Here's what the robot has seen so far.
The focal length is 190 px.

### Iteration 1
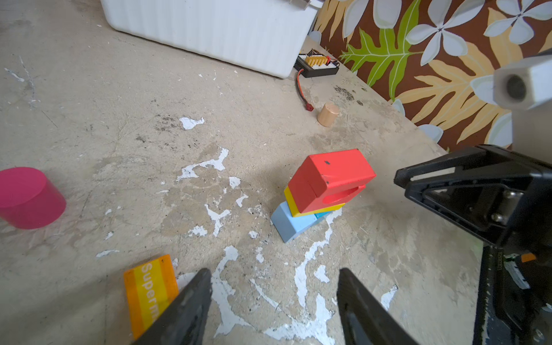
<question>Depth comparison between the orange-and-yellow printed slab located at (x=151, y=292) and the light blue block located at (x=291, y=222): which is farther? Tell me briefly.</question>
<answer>The light blue block is further away.</answer>
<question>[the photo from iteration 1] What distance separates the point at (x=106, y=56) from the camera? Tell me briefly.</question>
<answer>27 centimetres or so.</answer>

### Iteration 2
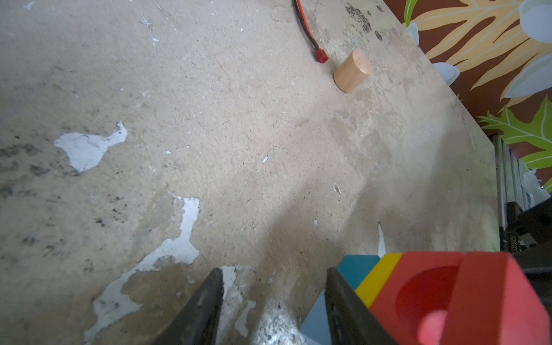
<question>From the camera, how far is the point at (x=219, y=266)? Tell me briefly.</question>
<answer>Roughly 11 centimetres.</answer>
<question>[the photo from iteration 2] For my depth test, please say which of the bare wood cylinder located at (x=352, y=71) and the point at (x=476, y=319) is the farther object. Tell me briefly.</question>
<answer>That would be the bare wood cylinder located at (x=352, y=71).</answer>
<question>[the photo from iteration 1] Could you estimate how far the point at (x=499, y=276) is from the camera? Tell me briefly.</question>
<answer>It's about 28 centimetres away.</answer>
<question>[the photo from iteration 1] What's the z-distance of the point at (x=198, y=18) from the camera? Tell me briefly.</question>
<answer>Around 30 centimetres.</answer>
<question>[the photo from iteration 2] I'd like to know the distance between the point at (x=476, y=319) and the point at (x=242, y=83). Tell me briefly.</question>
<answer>They're about 18 centimetres apart.</answer>
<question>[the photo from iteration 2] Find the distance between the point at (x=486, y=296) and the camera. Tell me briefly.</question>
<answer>Close to 7 centimetres.</answer>
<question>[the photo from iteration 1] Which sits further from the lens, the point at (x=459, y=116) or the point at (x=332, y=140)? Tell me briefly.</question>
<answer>The more distant is the point at (x=459, y=116).</answer>
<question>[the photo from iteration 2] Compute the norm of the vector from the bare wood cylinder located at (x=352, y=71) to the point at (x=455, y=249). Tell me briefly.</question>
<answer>I get 22 centimetres.</answer>
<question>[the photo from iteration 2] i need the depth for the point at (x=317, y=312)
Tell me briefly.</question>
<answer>Approximately 12 centimetres.</answer>
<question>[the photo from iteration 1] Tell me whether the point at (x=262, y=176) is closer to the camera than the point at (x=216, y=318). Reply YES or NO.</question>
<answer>NO</answer>
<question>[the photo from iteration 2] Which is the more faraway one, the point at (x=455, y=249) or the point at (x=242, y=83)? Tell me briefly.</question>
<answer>I think the point at (x=455, y=249).</answer>
